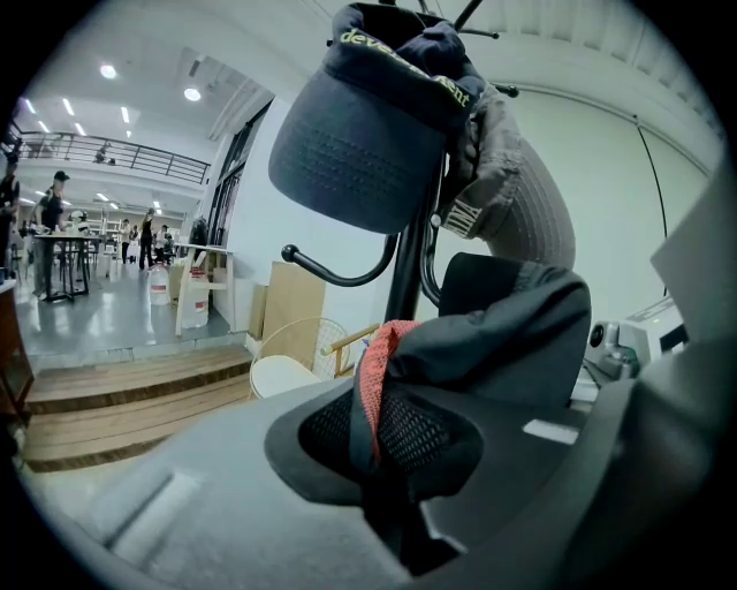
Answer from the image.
which nearer the surface at column 379, row 394 or the surface at column 211, row 353 = surface at column 379, row 394
lens-to-surface at column 319, row 338 distance (centimeters) = 105.9
camera-to-surface at column 233, row 249 distance (centimeters) = 176.8
deeper object, the surface at column 253, row 152 vs the surface at column 324, row 226 = surface at column 253, row 152
measured depth of the surface at column 259, row 163 (centimeters) = 157.8
